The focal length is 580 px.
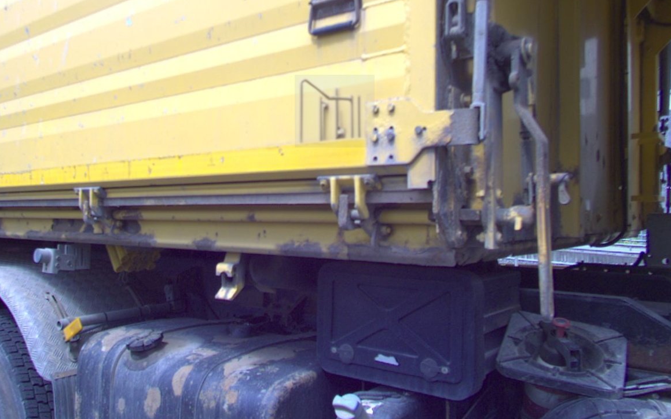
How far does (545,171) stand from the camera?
126 cm

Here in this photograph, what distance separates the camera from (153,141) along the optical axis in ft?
5.96

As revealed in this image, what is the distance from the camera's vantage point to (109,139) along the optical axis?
6.07 ft

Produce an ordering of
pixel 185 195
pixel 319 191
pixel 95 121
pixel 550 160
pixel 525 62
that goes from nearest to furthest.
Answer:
pixel 525 62 < pixel 550 160 < pixel 319 191 < pixel 185 195 < pixel 95 121

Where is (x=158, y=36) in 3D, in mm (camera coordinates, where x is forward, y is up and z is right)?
(1524, 460, -482)

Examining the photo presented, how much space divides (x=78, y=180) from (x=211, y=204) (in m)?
0.62

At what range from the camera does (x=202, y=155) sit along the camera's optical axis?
1782mm

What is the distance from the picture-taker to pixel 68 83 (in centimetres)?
155

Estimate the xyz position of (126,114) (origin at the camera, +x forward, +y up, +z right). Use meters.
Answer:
(1.85, 0.31, -0.70)

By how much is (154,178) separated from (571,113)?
1024mm

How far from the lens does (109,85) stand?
185 cm

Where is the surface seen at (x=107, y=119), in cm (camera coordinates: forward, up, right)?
(184, 29, -76)

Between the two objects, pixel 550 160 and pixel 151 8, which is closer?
pixel 550 160

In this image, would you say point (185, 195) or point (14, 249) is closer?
point (185, 195)

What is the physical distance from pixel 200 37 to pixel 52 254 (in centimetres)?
173

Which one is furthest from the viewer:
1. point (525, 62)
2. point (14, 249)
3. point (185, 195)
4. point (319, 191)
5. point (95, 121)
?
point (14, 249)

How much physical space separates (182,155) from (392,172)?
0.85 m

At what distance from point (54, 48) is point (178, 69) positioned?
1.32 feet

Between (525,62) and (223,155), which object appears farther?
(223,155)

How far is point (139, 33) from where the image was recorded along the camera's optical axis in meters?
1.55

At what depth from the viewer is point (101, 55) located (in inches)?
60.0

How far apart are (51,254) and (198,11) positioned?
166 centimetres

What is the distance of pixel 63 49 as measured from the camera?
1.51 meters
